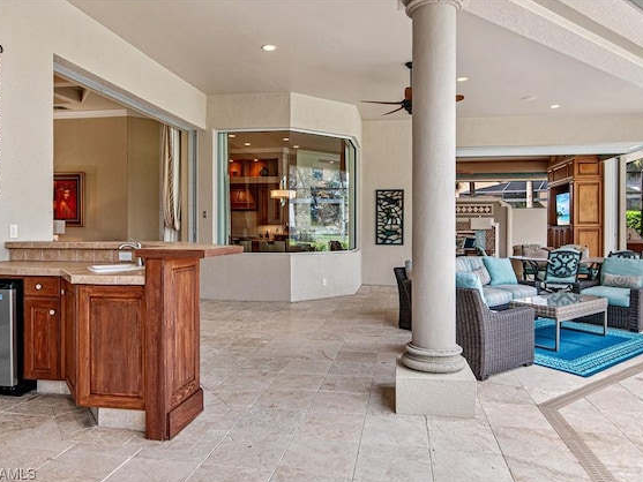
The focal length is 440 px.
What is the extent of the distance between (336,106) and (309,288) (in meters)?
3.20

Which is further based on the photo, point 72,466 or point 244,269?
point 244,269

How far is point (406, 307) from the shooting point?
17.1ft

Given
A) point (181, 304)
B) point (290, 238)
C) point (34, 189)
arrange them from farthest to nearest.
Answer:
point (290, 238) → point (34, 189) → point (181, 304)

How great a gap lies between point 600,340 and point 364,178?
525cm

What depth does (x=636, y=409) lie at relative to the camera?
297 centimetres

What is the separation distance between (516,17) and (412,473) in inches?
146

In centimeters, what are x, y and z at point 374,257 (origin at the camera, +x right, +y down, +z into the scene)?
(108, 34, 893)

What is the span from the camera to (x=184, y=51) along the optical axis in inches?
217

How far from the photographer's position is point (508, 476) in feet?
7.01

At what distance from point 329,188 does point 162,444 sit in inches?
227

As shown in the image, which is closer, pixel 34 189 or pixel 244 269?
pixel 34 189

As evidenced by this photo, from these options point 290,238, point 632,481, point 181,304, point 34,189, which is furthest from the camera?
point 290,238

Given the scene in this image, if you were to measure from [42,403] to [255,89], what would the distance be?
17.6 ft

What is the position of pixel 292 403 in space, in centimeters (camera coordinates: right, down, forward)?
(-20, 114, 308)

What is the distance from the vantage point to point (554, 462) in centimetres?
227

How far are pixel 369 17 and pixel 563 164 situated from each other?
925cm

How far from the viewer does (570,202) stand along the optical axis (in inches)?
438

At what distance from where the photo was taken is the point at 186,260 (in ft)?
9.05

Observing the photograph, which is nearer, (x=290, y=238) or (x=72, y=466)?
(x=72, y=466)

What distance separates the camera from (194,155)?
7479 mm

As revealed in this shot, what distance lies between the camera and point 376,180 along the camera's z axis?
8.91 metres

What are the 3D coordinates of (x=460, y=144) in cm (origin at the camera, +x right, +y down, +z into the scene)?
(280, -195, 886)
